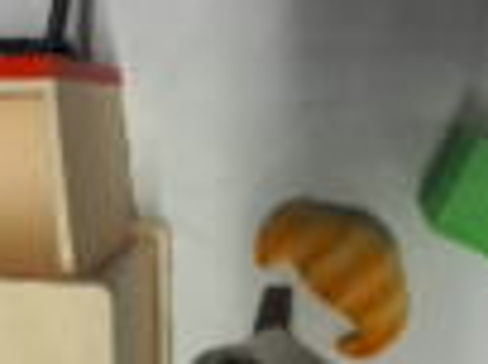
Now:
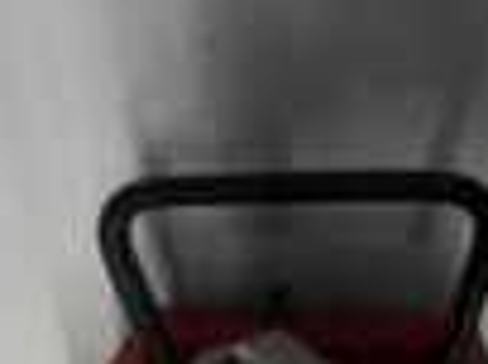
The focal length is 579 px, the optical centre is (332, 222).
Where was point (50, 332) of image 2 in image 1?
out of view
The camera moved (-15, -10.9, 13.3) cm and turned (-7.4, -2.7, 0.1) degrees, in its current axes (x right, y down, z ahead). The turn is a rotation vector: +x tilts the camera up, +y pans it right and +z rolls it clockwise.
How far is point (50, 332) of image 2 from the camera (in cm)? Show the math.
In image 1: out of view, so can't triangulate
Depth ≈ 21.7 cm
